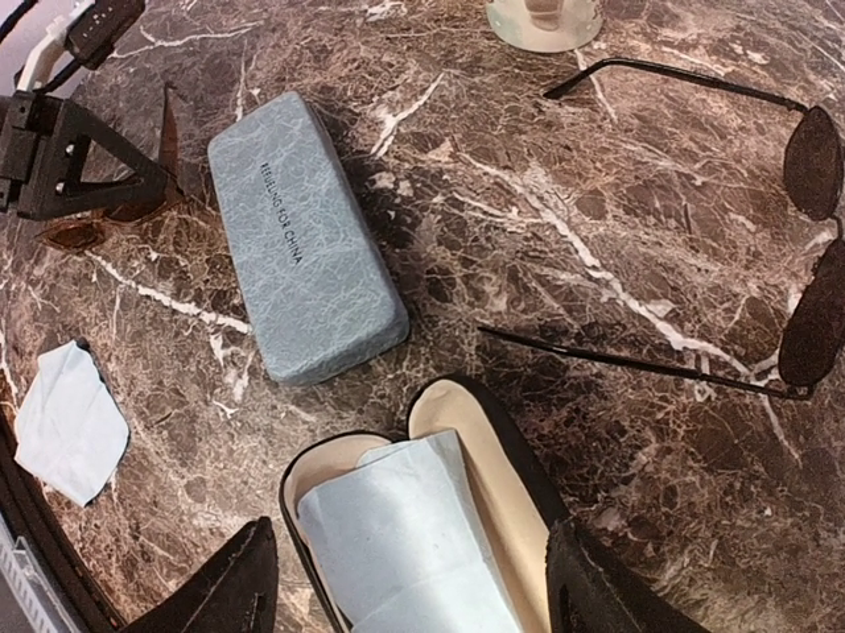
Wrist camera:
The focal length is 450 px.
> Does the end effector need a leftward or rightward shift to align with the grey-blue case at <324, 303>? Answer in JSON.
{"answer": "left"}
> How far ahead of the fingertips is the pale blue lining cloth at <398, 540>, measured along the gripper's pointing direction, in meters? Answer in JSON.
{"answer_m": 0.055}
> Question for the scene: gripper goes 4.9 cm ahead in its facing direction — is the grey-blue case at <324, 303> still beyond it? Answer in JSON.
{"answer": true}
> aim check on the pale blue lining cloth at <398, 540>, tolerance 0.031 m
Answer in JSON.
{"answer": false}
